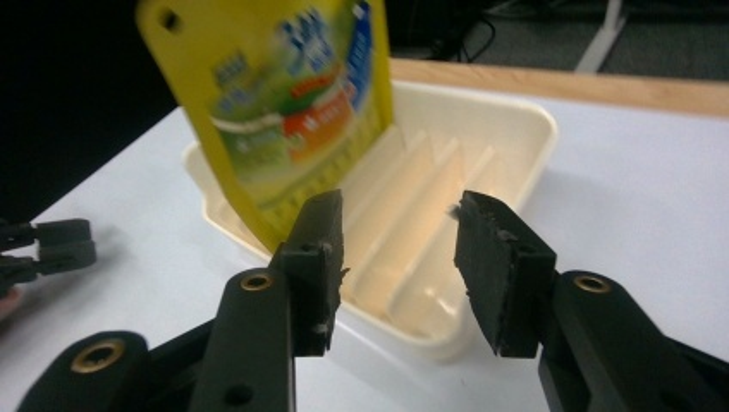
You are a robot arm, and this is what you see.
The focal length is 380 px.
- Depth to the pouch seen at (x=284, y=103), please. (in cm) Reply in plain English.
- Roughly 19.7 cm from the viewpoint.
- depth from camera for the tray seen at (x=508, y=136)
(in cm) Reply in plain English.
- 23.8 cm from the camera.
- How far away from the viewer does the surface at (x=430, y=364) sit (cm)? Reply in plain English.
- Its depth is about 22.8 cm.
- the surface at (x=90, y=100) further than 200 cm from cam
Yes or no?
- no
